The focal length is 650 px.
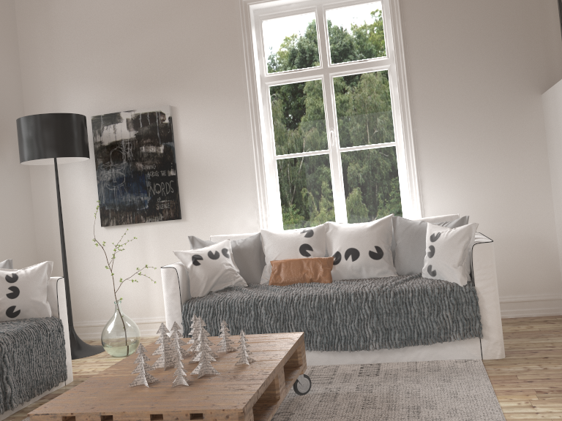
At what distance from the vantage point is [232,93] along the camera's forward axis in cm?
501

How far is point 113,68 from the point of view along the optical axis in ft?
17.1

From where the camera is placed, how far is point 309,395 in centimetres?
320

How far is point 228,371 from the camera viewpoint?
8.48 feet

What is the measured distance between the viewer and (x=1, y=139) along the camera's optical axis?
198 inches

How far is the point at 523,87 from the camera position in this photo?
4585 mm

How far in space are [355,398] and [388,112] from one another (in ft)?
8.39

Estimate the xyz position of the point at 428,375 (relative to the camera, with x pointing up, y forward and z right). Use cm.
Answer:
(-84, 336, 75)

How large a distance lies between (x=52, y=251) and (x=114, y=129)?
3.78 ft

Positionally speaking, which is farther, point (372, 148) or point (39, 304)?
point (372, 148)

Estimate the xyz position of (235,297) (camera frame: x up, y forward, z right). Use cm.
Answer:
(-52, 388, -27)

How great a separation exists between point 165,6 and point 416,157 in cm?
230

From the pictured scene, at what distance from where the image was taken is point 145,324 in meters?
5.20

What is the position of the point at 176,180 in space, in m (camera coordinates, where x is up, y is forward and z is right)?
(0.24, 5.09, -0.82)

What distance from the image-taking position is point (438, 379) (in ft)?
10.7

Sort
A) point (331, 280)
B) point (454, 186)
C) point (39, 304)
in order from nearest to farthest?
point (39, 304), point (331, 280), point (454, 186)

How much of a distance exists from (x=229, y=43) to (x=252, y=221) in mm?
1394

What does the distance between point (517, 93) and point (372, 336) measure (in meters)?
2.13

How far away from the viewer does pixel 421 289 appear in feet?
11.9

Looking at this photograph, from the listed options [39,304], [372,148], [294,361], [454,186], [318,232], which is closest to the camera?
[294,361]

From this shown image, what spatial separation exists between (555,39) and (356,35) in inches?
55.4

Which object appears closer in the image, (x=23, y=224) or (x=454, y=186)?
(x=454, y=186)

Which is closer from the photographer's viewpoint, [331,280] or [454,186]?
[331,280]
